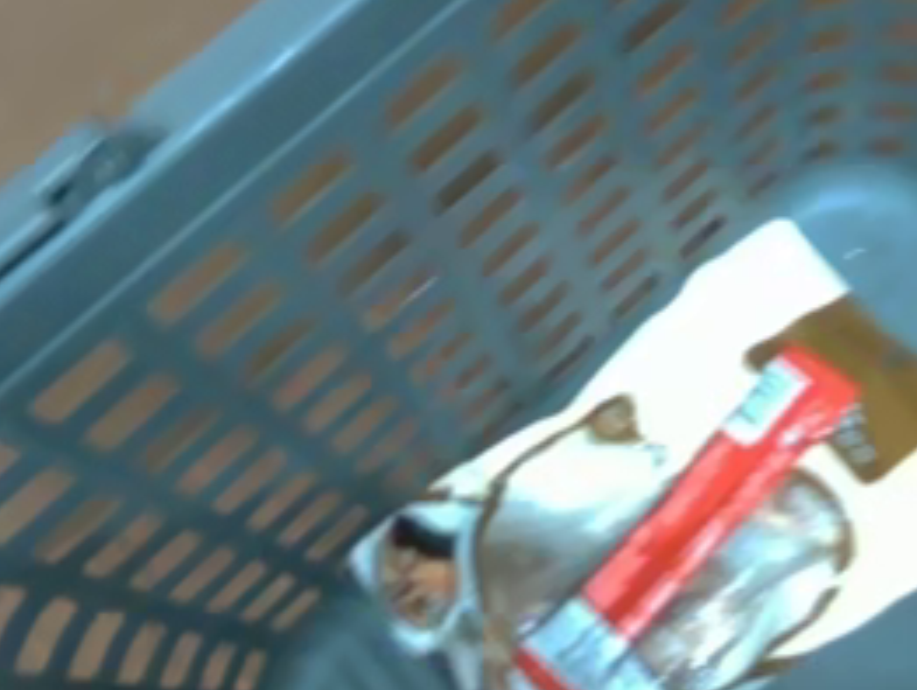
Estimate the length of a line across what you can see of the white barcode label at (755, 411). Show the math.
True size: about 3.6 cm
Opposite edges: (732, 440), (793, 368)
Apparent size = sqrt((793 - 732)^2 + (440 - 368)^2) = 94 px
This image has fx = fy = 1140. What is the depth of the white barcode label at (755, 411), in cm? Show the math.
Depth = focal length * true size / apparent size = 1140 * 3.6 / 94 = 43.7 cm
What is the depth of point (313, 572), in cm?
42.3
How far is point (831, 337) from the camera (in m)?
0.446
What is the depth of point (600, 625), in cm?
40.4
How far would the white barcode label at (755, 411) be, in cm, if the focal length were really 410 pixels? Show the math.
Depth = focal length * true size / apparent size = 410 * 3.6 / 94 = 15.7 cm
